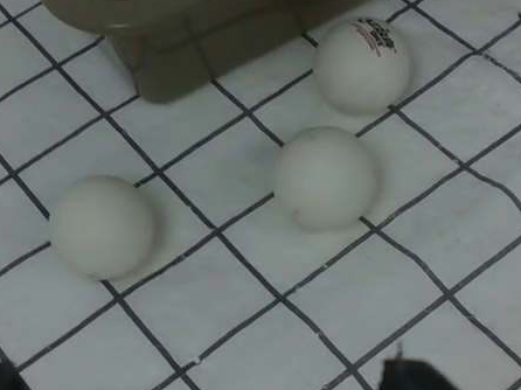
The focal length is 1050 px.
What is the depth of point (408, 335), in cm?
38.6
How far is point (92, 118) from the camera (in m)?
0.46
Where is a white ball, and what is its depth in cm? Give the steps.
Pixel: (324, 167)
Edge pixels: (287, 142), (360, 215)
Size in pixels = √((360 - 287)² + (215 - 142)²) = 103 px
Physical size ≈ 3.9 cm
Distance = focal length × physical size / size in pixels = 1050 × 3.9 / 103 = 39.8 cm
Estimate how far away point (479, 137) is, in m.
0.43
